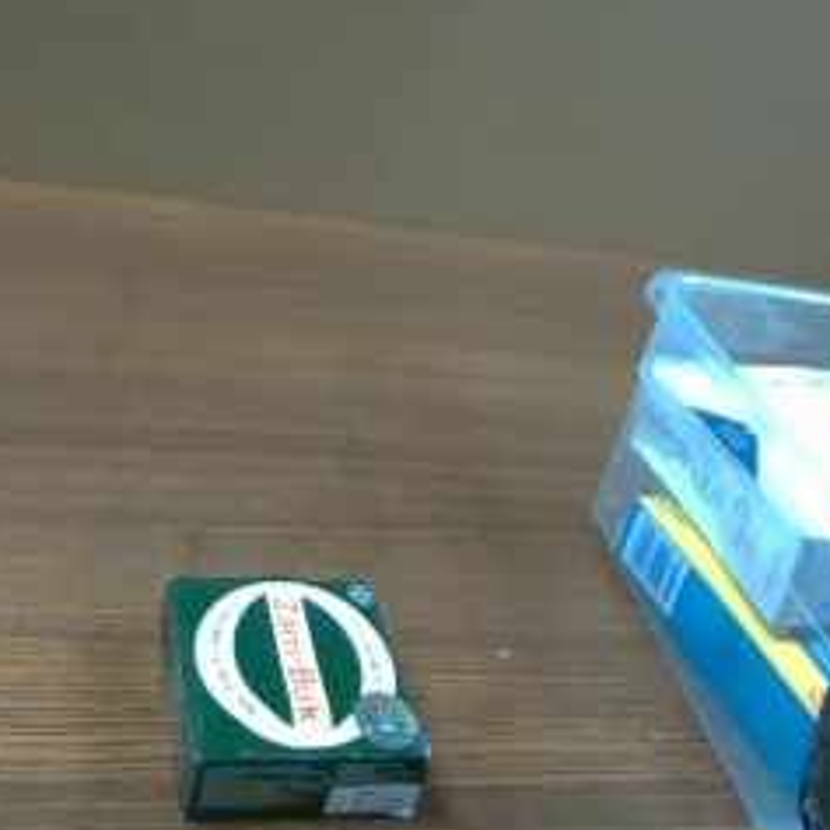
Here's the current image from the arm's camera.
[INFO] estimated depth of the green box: 11.6 inches
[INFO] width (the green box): 2.5 inches
